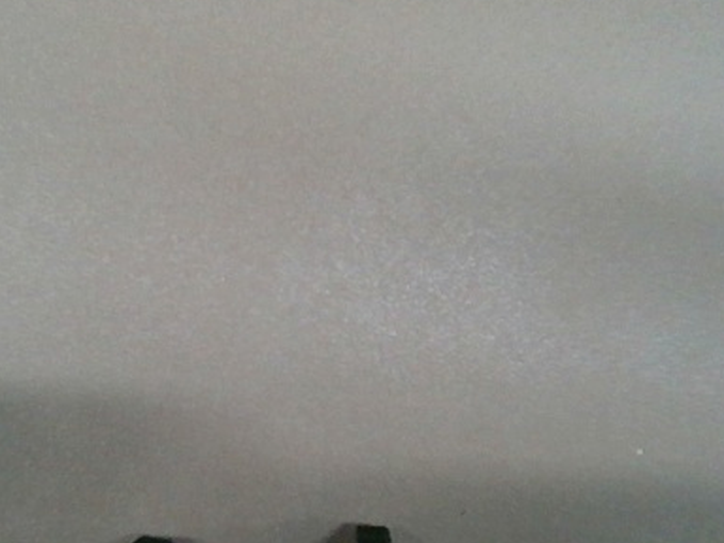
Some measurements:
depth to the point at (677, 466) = 17.3cm.
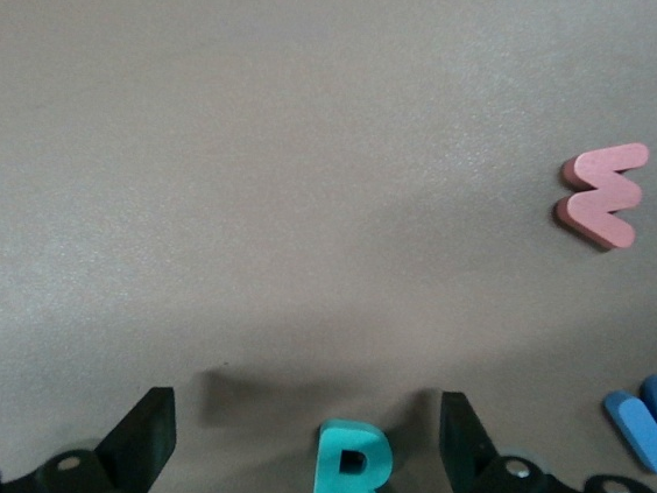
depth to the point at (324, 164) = 15.9cm.
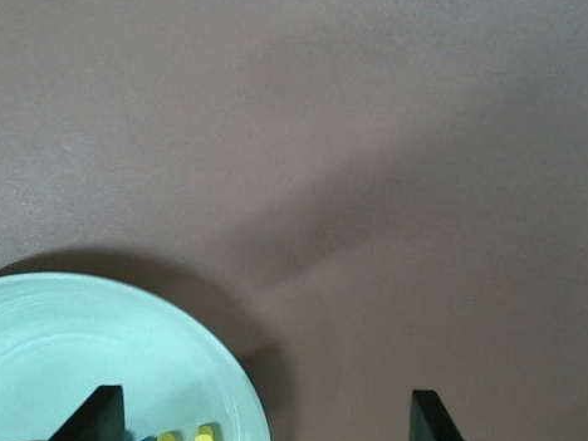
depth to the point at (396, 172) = 24.4cm.
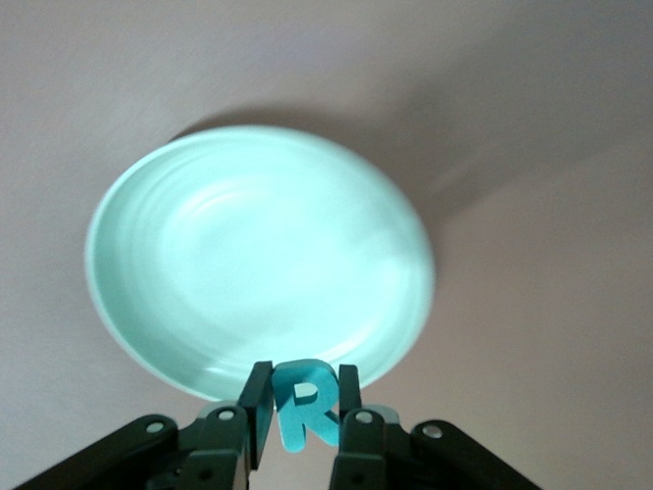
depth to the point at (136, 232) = 23.6cm.
